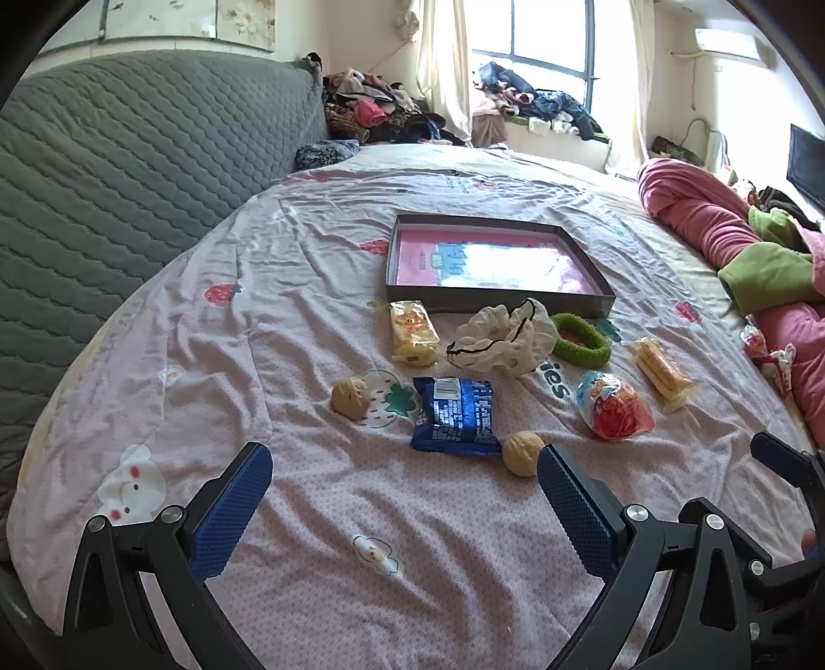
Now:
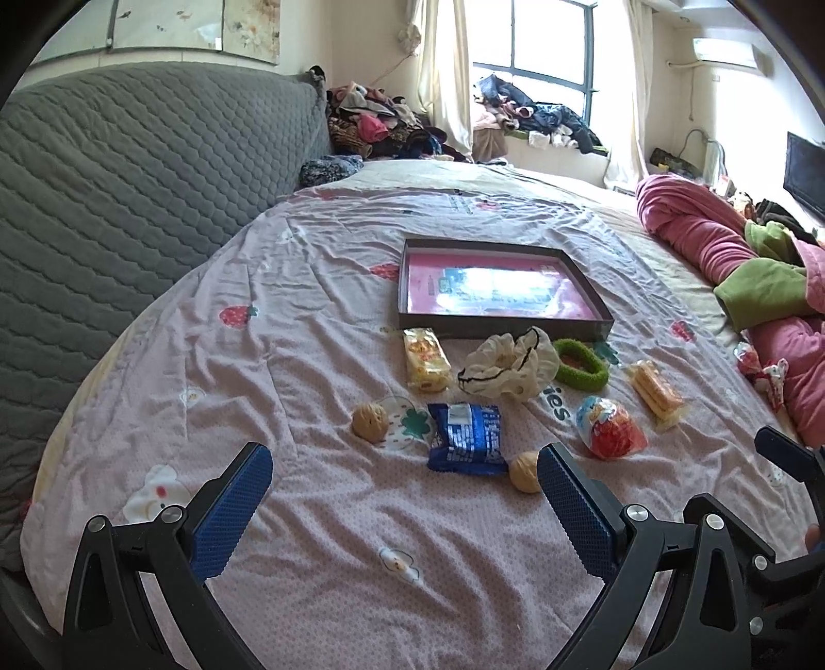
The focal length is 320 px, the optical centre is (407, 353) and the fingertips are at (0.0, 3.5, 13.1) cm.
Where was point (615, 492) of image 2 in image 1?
[617, 486]
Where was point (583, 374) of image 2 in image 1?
[584, 350]
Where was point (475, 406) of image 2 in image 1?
[464, 381]
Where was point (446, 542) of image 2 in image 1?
[428, 531]
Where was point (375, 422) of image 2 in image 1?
[355, 397]
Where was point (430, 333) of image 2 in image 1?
[419, 305]
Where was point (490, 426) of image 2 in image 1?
[480, 402]
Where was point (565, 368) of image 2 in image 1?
[564, 342]
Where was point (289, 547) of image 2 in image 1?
[256, 531]
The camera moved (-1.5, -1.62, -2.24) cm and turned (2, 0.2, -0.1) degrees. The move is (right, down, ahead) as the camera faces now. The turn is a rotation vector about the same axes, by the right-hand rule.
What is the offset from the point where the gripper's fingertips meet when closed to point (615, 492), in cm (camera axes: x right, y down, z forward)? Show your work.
Match in image 1: (617, 486)
Lens distortion: too large to triangulate
Estimated depth: about 21.5 cm
Right of the camera: about 18.1 cm
Down from the camera: about 12.1 cm
Offset = (right, down, depth) - fingertips = (18.1, 12.1, 21.5) - (0.0, 3.5, 13.1) = (18.1, 8.6, 8.4) cm
Would the fingertips close on that exact spot? no
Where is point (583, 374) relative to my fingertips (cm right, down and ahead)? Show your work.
Match in image 1: (584, 350)
Lens distortion: too large to triangulate
Estimated depth: about 31.0 cm
Right of the camera: about 19.2 cm
Down from the camera: about 2.3 cm
Offset = (right, down, depth) - fingertips = (19.2, 2.3, 31.0) - (0.0, 3.5, 13.1) = (19.2, -1.2, 17.9) cm
Would the fingertips close on that exact spot? no
